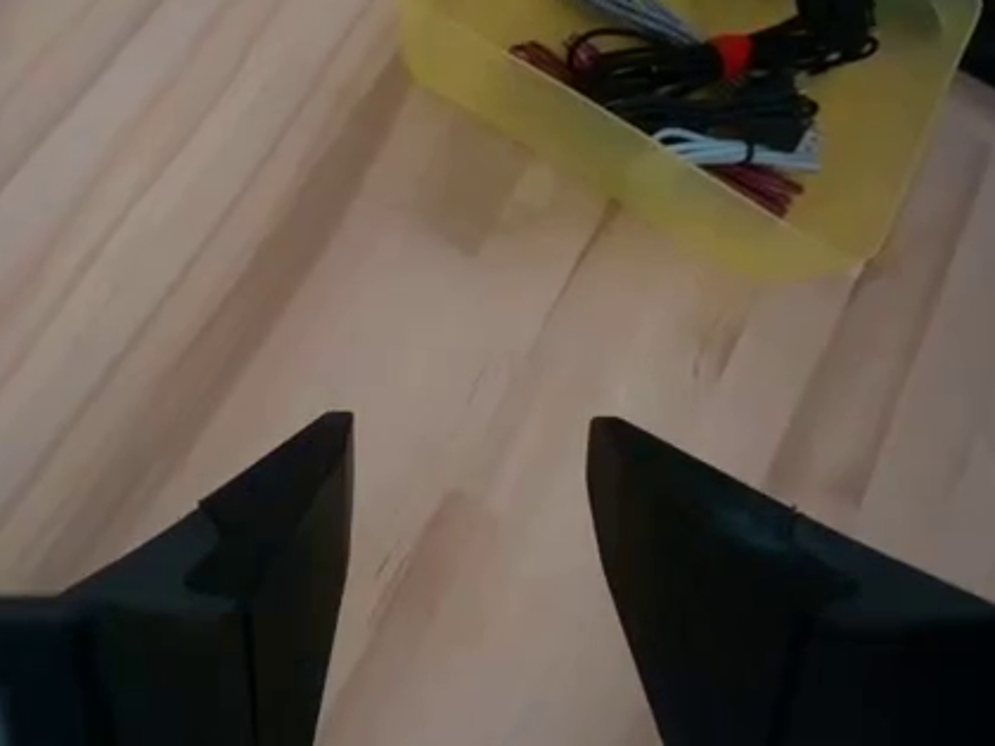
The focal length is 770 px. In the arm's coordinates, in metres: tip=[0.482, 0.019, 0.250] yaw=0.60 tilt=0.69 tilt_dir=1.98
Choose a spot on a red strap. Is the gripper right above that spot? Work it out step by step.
Red strap: pixel (735, 48)
Where the gripper would land: (351, 548)
Error right in the image ≈ 0.191 m
Error up in the image ≈ 0.252 m
Image right, in the arm's axes = (cos(yaw), sin(yaw)) = (cos(0.60), sin(0.60)) = (0.825, 0.565)
Image up, in the arm's axes = (-sin(yaw), cos(yaw)) = (-0.565, 0.825)
Move = error right * image right + error up * image up = 0.191 * (0.825, 0.565) + 0.252 * (-0.565, 0.825) = (0.015, 0.316) m
Goal = tip + move = (0.482, 0.019) + (0.015, 0.316) = (0.497, 0.335) m
Distance to move = sqrt(0.015^2 + 0.316^2) = 0.316 m
Lined up (within 0.02 m)? 0.316 >= 0.02, so no
